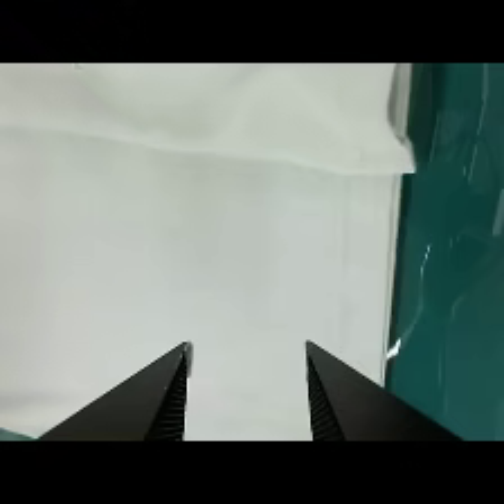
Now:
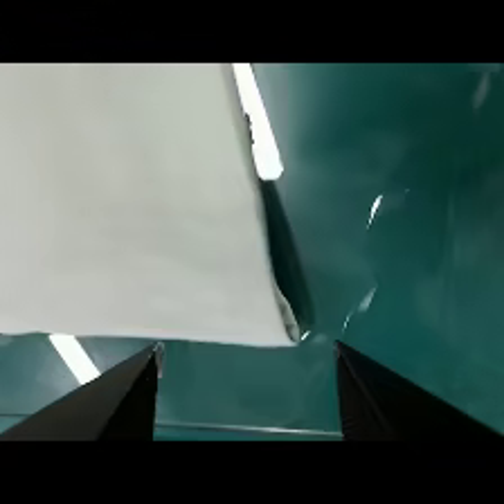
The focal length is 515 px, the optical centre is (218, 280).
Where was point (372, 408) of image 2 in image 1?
on the gripper
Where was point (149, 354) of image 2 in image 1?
on the gripper
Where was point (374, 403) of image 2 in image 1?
on the gripper
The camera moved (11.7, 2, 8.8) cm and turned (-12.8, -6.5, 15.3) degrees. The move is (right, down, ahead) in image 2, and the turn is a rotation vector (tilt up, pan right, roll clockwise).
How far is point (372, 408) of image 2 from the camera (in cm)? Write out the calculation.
Same point in image 1: it moves with the camera, so can't triangulate
Depth by eye ≈ 14.1 cm
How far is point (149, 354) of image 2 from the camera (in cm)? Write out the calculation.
Same point in image 1: it moves with the camera, so can't triangulate
Depth by eye ≈ 15.4 cm
